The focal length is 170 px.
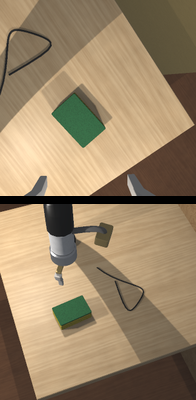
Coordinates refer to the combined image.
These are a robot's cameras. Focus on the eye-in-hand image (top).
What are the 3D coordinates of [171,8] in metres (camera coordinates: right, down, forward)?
(0.286, -0.348, 0.703)

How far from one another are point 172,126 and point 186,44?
1.520 ft

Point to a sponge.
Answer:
(78, 120)

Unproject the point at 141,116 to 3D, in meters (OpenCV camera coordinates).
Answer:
(0.108, 0.046, 0.447)

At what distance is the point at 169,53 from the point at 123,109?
0.622m

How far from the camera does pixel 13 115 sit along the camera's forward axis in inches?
16.26

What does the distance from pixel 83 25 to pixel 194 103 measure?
1.088 m

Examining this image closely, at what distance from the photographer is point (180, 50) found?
2.707 feet

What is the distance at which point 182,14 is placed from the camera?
0.671m

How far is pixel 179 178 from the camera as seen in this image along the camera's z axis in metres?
1.275

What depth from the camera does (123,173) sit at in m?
1.230

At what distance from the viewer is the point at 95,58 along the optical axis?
1.381ft

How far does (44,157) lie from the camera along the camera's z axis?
43.2 centimetres

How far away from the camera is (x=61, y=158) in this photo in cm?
43.6
